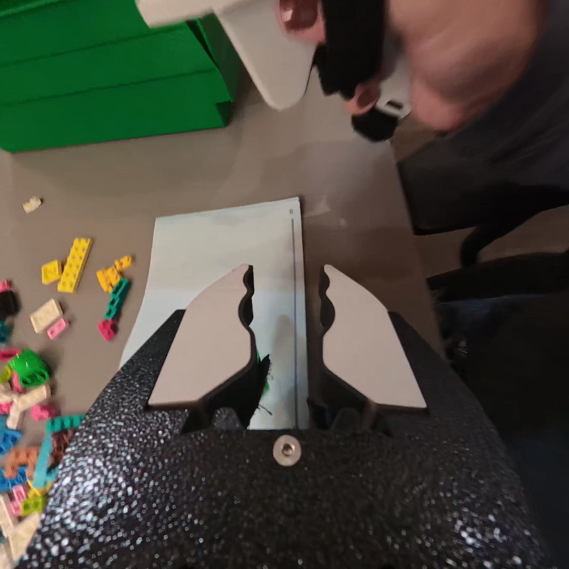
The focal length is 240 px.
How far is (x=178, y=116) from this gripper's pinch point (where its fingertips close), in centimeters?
18.0

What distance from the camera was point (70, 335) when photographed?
0.195 m

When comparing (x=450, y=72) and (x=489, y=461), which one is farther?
(x=450, y=72)

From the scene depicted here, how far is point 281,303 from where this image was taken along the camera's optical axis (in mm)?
169

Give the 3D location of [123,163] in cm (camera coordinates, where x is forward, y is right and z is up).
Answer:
(23.5, -15.8, 11.9)

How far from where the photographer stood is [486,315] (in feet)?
0.878

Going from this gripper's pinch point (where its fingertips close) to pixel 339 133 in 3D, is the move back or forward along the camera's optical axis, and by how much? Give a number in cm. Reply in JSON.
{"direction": "forward", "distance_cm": 5.3}

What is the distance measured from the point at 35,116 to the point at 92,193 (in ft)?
0.252

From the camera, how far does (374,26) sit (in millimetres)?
85

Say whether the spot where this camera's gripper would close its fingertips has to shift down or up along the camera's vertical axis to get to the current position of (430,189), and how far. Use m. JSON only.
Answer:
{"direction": "up", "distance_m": 0.063}

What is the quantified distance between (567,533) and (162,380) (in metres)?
0.187

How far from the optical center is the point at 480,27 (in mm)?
91

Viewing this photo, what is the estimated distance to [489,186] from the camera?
6.96 inches

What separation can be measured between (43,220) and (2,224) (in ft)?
0.169

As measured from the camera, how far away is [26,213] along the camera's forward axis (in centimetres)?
24.2

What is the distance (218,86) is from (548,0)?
7.11 inches

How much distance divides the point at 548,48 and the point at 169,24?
191 millimetres

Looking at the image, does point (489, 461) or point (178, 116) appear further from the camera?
point (178, 116)

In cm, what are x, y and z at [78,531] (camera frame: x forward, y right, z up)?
(4.0, -3.4, -4.1)

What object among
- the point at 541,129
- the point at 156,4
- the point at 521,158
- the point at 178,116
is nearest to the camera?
the point at 156,4

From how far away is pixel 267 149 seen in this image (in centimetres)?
20.7

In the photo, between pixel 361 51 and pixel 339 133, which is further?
pixel 339 133

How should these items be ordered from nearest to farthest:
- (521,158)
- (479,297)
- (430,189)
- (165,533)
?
(165,533) → (521,158) → (430,189) → (479,297)

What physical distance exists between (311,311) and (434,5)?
0.481ft

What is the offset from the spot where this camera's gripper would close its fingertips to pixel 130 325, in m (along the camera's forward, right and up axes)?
(0.043, -0.121, -0.041)

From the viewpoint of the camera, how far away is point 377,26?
3.31 inches

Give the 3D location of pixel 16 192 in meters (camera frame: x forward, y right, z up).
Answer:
(0.253, -0.285, 0.098)
